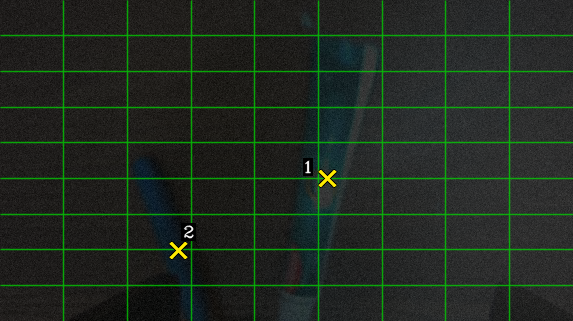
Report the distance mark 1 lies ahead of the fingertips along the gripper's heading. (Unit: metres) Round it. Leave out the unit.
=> 0.07
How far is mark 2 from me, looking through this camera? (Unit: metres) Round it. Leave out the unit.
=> 0.17
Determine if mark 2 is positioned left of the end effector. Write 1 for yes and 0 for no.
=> 1
